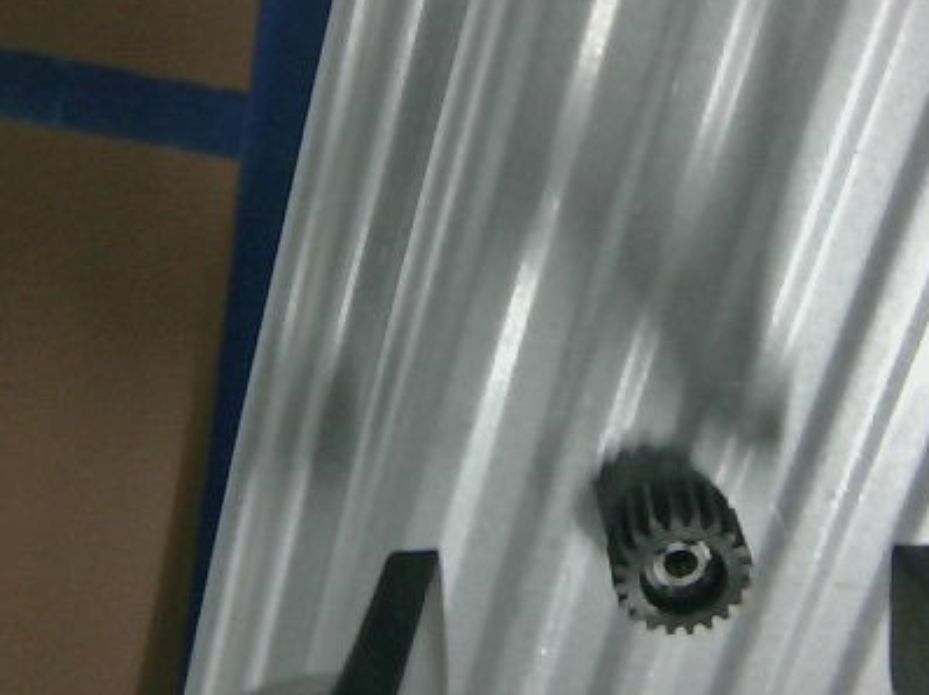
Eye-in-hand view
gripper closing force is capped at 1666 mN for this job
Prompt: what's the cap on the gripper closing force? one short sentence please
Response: the gripper closing force is capped at 1666 mN.

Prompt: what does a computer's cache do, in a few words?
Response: keeps frequently used data quickly accessible

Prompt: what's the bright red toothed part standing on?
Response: it's black, not red, and it's on a ridged metal surface

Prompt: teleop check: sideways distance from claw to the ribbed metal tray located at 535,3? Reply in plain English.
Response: I need to move sideways to line up with the ribbed metal tray located at 535,3, and the move is 1.8 centimeters to the left.

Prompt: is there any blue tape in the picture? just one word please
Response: yes

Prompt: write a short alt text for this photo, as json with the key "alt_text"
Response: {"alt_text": "a dark gear on a shiny ridged metal surface, seen between two gripper fingers"}

